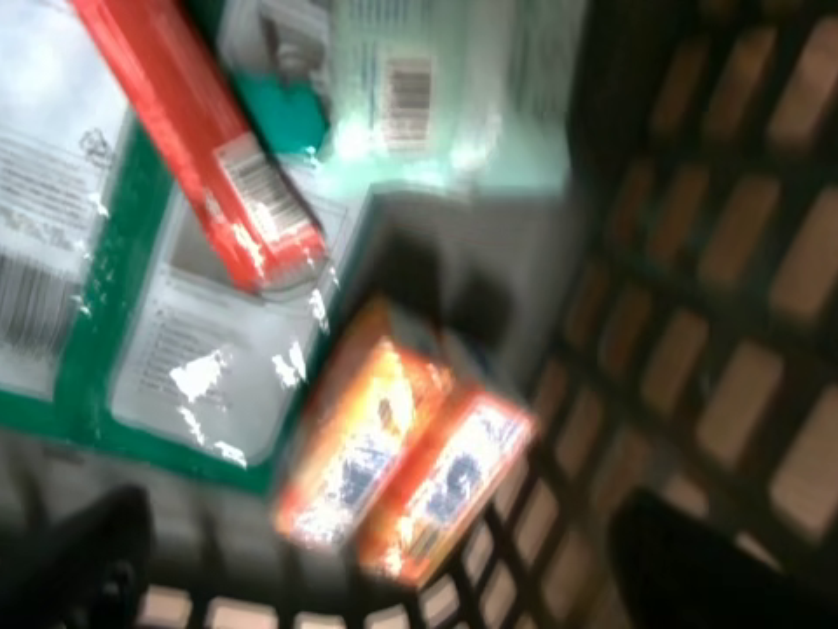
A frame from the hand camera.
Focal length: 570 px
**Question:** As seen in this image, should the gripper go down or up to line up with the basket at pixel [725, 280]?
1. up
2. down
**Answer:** 1.

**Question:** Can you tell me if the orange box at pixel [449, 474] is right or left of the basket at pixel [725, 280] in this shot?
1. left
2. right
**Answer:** 1.

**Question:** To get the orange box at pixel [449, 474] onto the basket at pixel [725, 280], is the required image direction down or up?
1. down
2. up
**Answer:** 2.

